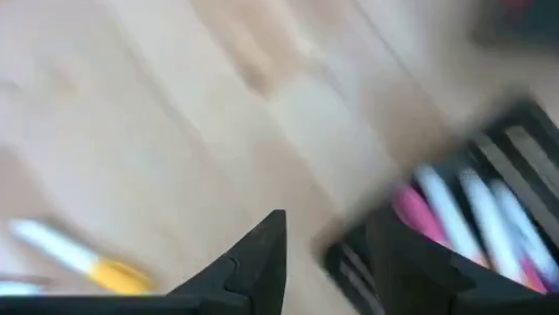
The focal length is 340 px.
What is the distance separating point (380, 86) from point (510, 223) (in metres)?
0.097

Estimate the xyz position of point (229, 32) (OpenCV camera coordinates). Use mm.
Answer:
(-29, -73, 203)

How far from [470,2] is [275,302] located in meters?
0.198

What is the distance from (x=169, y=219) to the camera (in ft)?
0.676

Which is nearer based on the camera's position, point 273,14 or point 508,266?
point 508,266

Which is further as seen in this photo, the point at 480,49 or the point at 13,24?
the point at 13,24

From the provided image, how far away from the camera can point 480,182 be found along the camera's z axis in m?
0.163

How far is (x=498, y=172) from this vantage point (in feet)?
0.529

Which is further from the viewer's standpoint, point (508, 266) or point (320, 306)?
point (320, 306)

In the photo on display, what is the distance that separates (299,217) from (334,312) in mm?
59

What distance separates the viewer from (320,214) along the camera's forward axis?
0.198 meters

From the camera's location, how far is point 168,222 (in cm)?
20.6

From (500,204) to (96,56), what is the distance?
0.782 ft

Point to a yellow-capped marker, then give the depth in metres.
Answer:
[80, 261], 0.202 metres

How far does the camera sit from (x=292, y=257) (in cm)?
19.9

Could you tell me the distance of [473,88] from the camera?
190mm

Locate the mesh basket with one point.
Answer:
(526, 144)

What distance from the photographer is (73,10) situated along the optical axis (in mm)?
212

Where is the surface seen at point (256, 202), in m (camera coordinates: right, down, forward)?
(-0.013, 0.026, 0.201)
